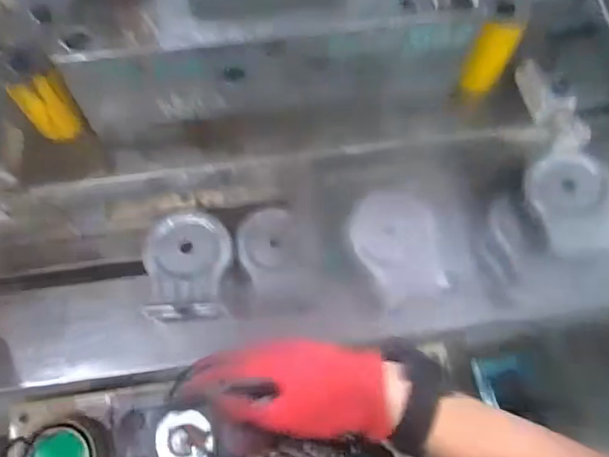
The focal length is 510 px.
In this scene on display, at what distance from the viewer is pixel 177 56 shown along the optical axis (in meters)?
0.44

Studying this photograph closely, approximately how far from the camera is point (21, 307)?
0.58m

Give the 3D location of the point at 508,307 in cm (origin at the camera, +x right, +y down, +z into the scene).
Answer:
(24.3, 9.5, 62.1)

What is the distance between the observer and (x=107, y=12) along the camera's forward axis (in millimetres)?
437

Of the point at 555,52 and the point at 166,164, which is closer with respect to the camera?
the point at 166,164

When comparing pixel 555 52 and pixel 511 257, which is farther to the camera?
pixel 555 52

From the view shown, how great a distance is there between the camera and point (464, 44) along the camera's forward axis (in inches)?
19.31

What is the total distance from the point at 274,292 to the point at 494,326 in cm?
26.6

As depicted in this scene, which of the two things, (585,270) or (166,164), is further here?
(585,270)

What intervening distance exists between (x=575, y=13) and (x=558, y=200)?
0.39m

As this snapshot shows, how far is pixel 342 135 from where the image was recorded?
0.56m

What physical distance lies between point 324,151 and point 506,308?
29.0 cm

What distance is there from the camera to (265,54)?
0.45m

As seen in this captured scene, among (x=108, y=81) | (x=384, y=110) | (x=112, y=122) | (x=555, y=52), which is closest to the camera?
(x=108, y=81)

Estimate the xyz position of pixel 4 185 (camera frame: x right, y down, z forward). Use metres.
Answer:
(-0.304, -0.044, 0.497)

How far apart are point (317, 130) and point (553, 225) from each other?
0.30 m

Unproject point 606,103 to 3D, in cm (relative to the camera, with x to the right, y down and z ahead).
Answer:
(44.6, -18.4, 77.7)

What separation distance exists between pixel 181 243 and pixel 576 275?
1.516 ft

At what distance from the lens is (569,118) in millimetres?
552

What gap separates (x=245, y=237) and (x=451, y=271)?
0.808 feet

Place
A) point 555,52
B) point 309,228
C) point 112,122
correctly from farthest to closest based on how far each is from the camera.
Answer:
1. point 555,52
2. point 309,228
3. point 112,122

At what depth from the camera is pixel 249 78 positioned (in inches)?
18.60

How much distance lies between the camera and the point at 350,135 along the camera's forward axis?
55.9cm
